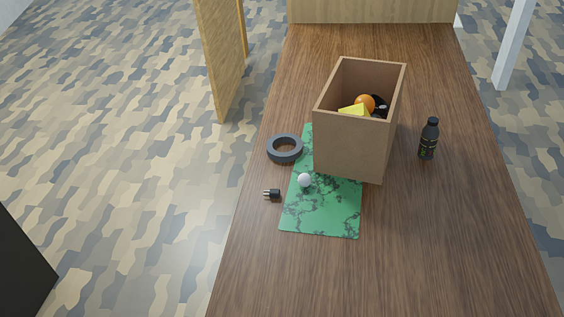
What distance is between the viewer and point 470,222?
1.038 m

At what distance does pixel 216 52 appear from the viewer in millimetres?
2567

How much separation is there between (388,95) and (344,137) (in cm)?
30.1

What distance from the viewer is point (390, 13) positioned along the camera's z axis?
1.890 meters

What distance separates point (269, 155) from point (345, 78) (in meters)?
0.346

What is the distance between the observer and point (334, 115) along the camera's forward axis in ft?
3.439

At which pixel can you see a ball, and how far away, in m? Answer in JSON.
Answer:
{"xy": [304, 180], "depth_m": 1.139}

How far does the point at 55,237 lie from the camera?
7.026ft

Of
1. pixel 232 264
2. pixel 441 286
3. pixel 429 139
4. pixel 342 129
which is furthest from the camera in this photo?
pixel 429 139

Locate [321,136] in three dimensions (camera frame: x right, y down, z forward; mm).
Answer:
(107, -60, 1109)

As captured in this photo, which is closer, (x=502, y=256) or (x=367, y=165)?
(x=502, y=256)

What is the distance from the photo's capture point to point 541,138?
2463 millimetres

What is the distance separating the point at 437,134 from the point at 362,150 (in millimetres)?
236

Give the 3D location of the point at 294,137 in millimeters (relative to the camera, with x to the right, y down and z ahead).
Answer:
(39, -67, 1297)

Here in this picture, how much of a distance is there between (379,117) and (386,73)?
181 millimetres

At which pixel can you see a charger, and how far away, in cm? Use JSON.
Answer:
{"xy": [273, 193], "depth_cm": 113.0}

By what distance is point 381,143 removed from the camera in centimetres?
105.6

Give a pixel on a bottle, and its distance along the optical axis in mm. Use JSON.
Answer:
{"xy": [428, 139], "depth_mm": 1164}

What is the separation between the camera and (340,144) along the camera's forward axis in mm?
1104

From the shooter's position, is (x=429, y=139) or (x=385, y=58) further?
(x=385, y=58)
